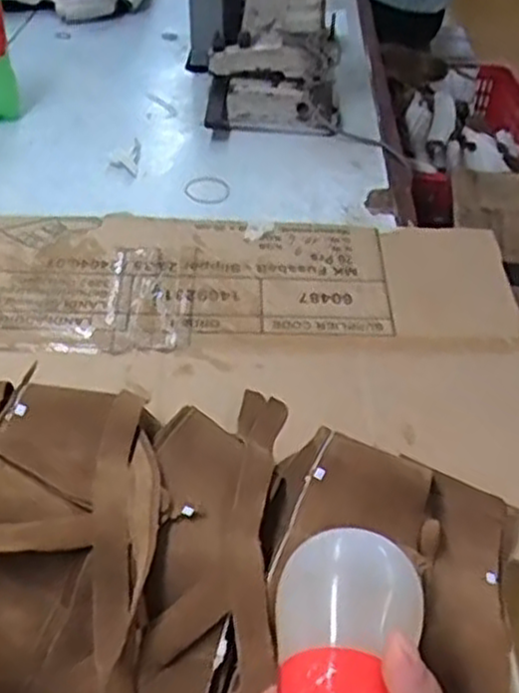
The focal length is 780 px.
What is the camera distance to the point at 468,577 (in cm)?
46.4

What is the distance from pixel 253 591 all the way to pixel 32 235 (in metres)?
0.409

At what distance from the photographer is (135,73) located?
1074 mm

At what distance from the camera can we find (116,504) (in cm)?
43.1

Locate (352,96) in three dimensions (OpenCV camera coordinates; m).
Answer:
(0.117, -0.316, 0.994)

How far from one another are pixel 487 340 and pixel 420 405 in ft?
0.331

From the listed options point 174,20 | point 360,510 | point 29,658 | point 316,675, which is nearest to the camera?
point 316,675

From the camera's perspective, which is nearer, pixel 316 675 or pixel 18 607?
pixel 316 675

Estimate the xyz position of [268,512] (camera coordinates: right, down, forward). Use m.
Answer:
(0.006, 0.102, 0.479)

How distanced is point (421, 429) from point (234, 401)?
0.456 ft

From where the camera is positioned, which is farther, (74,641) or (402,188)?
(402,188)

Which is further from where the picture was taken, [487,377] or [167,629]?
[487,377]

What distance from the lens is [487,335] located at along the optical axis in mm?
642

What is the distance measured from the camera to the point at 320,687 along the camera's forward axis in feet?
0.975

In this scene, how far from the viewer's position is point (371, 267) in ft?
2.216

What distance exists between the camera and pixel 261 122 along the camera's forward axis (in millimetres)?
928

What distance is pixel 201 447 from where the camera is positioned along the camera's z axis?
1.619 ft

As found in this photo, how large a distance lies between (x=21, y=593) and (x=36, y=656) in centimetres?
3.6

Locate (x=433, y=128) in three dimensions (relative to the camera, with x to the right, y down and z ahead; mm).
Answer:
(291, -363, 1311)

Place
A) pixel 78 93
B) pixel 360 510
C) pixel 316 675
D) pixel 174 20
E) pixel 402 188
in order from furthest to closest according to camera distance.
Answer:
1. pixel 174 20
2. pixel 78 93
3. pixel 402 188
4. pixel 360 510
5. pixel 316 675

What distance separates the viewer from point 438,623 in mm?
433

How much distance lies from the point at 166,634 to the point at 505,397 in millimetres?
325

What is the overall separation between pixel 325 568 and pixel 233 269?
1.193 feet
